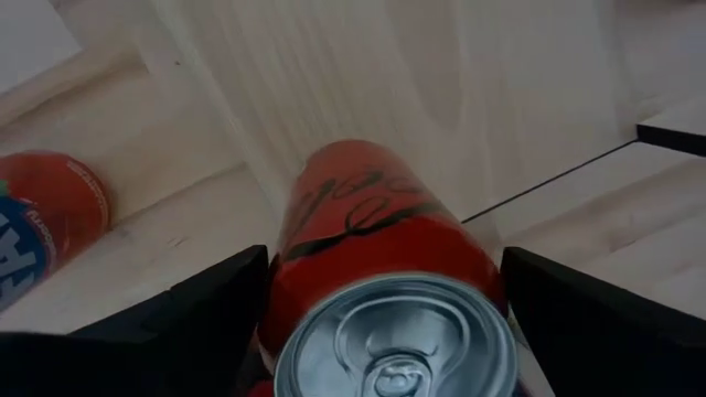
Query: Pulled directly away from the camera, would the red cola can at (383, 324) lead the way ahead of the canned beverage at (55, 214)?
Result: No
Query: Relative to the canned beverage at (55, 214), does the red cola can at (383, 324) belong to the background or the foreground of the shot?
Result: The foreground
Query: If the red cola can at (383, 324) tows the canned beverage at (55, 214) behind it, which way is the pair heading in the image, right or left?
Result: Right
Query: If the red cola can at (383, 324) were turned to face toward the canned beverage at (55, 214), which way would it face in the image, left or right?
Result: Left
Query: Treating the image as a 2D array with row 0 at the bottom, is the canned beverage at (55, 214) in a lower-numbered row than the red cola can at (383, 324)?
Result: No
